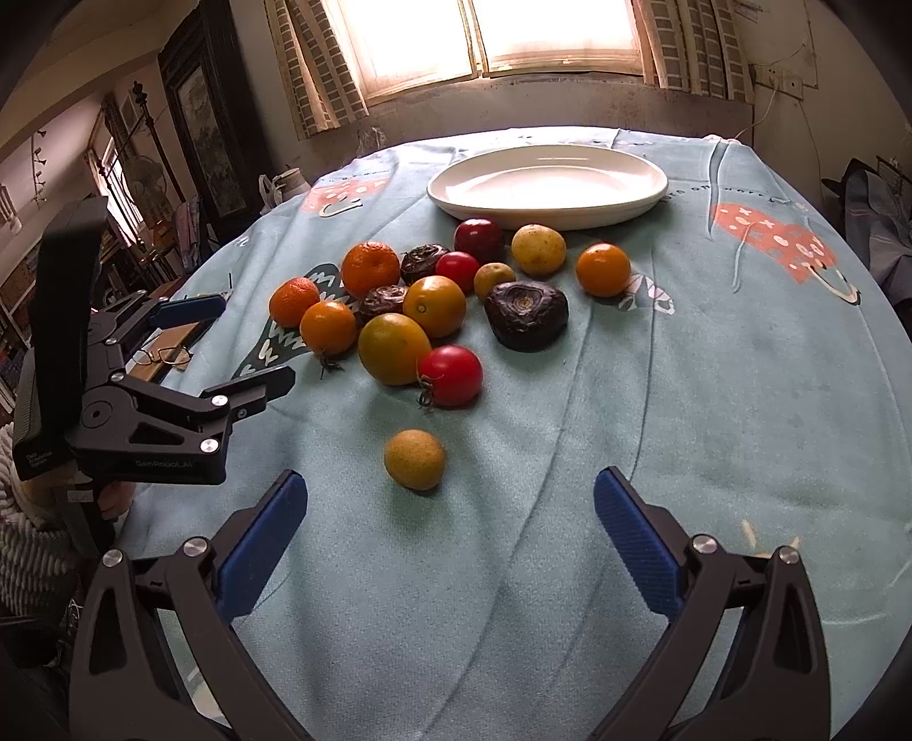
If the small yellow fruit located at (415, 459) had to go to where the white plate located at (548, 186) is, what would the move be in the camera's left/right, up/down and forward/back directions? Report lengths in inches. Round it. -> right 5, then up 10, then forward 8
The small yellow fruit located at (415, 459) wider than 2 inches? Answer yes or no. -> no
